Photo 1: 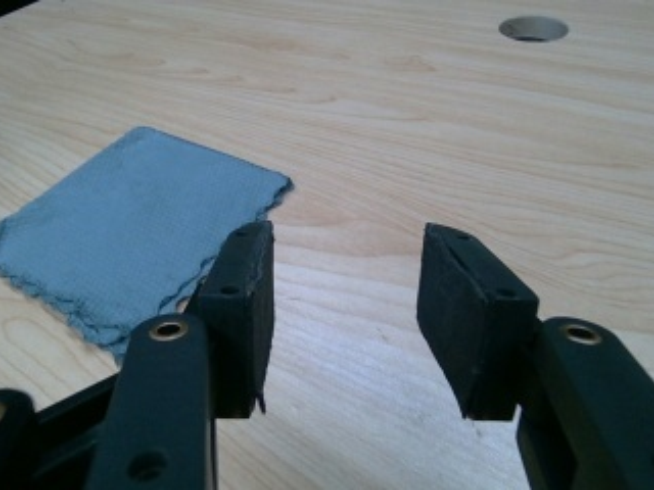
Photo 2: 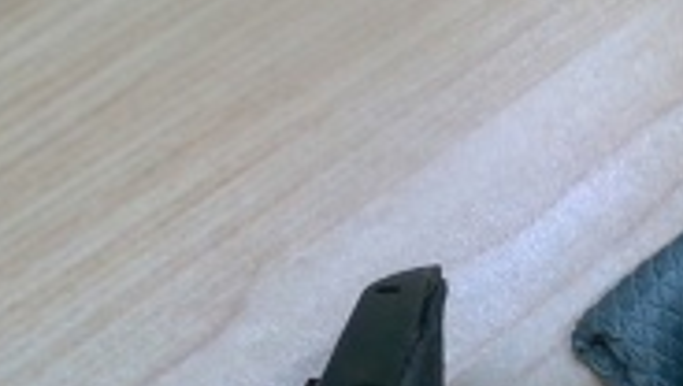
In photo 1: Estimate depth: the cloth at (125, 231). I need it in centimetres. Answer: 22.5 cm
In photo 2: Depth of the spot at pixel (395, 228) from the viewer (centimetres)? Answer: 12.7 cm
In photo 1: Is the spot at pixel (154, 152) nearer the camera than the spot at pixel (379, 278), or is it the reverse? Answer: the spot at pixel (379, 278)
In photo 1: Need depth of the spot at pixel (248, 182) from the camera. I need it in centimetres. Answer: 24.0 cm
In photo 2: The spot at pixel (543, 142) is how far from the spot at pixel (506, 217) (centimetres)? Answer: 1.5 cm
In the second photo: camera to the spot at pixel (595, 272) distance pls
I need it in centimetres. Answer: 11.7 cm
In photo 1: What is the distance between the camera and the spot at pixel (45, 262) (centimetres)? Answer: 21.6 cm
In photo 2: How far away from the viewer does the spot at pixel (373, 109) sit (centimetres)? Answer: 13.9 cm
